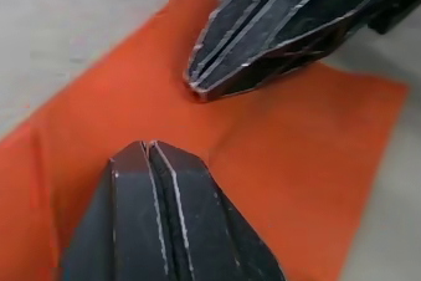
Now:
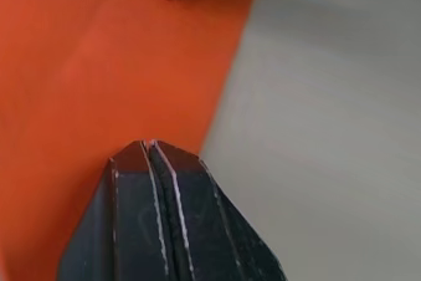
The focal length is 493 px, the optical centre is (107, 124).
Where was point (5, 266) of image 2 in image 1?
hidden
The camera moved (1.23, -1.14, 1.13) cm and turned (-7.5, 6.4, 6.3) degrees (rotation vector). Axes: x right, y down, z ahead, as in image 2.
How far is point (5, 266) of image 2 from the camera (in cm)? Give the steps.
Match in image 1: hidden, so can't triangulate
Depth ~ 8.4 cm
